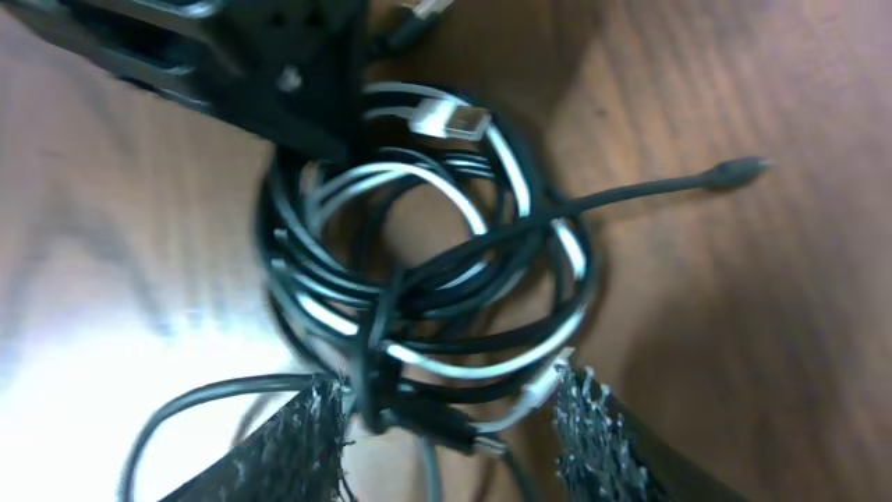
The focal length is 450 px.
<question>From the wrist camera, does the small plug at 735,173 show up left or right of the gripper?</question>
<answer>Right.</answer>
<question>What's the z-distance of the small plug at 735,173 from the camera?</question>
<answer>0.184 m.</answer>
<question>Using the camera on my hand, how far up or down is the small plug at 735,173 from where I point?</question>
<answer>Up: 0.023 m.</answer>
